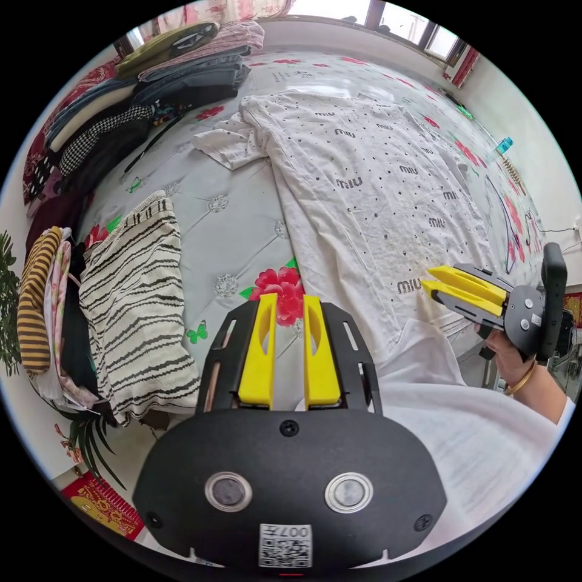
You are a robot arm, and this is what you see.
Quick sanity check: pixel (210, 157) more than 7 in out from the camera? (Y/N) Y
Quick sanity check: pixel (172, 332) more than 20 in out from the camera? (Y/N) N
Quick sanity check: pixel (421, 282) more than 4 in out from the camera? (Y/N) Y
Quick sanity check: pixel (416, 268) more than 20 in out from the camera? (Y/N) N
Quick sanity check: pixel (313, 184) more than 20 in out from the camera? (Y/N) N
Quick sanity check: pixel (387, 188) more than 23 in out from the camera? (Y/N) N
